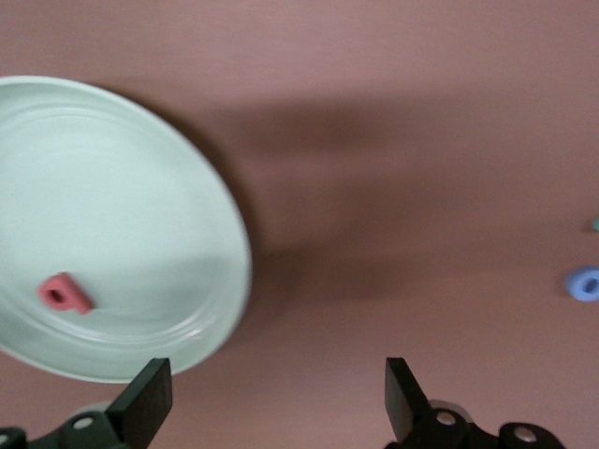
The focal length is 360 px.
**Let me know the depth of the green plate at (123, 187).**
218 millimetres

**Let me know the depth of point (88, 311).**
248 millimetres

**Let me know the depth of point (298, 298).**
254 millimetres

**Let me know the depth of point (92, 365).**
255 millimetres

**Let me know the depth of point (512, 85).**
199 millimetres

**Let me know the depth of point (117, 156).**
210 millimetres

